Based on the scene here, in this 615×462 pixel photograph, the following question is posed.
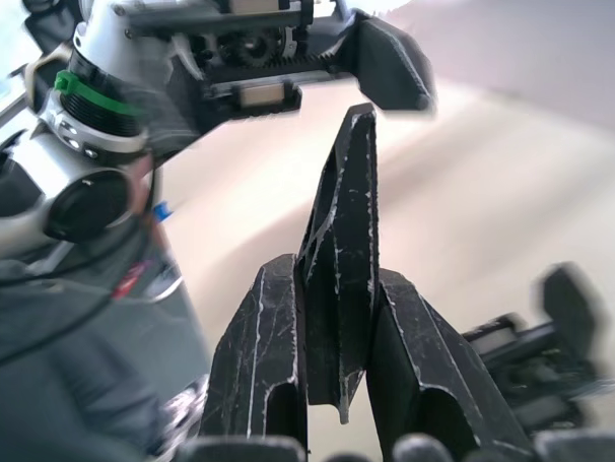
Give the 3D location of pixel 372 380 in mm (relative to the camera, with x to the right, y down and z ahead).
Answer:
(12, 28, 75)

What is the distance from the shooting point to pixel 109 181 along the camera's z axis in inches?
10.77

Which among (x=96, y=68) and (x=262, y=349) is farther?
(x=96, y=68)

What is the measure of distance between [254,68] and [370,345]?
0.416 ft

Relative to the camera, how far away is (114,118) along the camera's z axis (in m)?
0.247

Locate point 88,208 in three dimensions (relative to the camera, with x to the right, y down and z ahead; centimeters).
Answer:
(-15.5, -1.6, 27.9)

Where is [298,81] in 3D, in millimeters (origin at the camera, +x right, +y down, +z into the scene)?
(-3, -62, 165)

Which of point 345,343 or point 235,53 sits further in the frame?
point 235,53

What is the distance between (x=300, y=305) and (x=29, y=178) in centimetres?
26.9

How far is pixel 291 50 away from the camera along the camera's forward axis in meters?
0.163

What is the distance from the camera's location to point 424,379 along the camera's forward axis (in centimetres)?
5.9

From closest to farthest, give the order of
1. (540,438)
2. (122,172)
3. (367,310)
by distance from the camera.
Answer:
1. (540,438)
2. (367,310)
3. (122,172)

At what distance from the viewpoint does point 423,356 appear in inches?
2.43

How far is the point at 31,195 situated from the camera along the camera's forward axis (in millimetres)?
264

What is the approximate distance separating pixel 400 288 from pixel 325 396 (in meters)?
0.027

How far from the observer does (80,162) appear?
0.858 feet

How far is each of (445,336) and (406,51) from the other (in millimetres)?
112

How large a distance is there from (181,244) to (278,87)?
0.353 metres

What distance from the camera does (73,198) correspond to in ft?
0.878

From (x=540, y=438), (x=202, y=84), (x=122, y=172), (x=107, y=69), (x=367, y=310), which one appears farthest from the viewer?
(x=122, y=172)

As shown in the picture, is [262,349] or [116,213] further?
[116,213]

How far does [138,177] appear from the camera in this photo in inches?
11.33

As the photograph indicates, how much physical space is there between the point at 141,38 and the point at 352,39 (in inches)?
3.35
